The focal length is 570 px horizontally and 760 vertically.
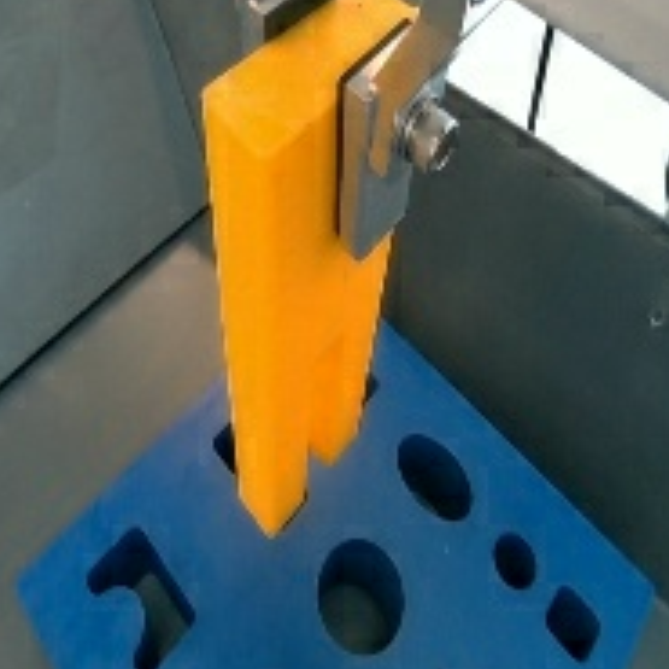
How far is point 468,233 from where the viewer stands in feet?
1.154

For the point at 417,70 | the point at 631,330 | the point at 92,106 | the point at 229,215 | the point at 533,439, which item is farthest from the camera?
the point at 92,106

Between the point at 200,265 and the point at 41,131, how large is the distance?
5.31 inches

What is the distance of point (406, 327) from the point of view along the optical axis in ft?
1.313

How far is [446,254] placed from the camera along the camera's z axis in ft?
1.198

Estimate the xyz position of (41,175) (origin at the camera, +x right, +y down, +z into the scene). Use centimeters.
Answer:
(-20.8, -8.5, 38.5)

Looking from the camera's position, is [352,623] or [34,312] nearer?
[352,623]

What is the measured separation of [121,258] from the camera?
41.7 cm

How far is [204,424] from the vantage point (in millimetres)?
318

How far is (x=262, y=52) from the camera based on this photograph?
0.416 feet

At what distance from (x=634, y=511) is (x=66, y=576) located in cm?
31.7

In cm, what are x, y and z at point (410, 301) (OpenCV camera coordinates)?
(5.2, -1.7, 39.1)

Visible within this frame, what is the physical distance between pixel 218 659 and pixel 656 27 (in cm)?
25.9

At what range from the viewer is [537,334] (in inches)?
13.68

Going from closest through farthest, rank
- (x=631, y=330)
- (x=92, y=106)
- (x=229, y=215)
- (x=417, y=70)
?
(x=417, y=70) < (x=229, y=215) < (x=631, y=330) < (x=92, y=106)

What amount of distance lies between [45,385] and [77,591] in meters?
0.145

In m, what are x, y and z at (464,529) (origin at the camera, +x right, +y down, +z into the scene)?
(0.068, 0.077, 0.306)

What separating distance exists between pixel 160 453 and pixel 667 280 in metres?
0.275

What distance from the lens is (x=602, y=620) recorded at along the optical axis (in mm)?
292

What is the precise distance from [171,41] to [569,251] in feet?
1.058

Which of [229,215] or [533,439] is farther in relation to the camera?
[533,439]

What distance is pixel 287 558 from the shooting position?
28.9 centimetres
